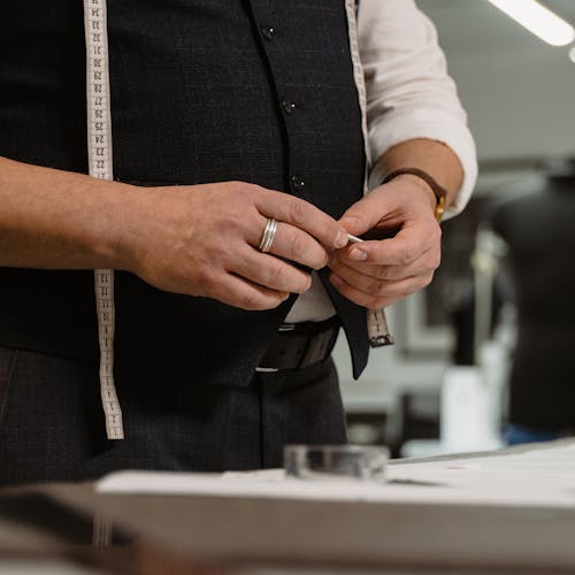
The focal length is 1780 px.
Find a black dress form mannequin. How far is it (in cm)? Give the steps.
Location: (568, 301)
Edges: (568, 159), (568, 432)
Apparent size = 432 - 159 = 273 px
Physical size: about 70.0 cm
Distance = focal length * physical size / apparent size = 1780 * 70.0 / 273 = 456.4 cm
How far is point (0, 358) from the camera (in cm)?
165.4
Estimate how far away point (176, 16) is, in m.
1.730
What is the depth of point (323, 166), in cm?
180.0
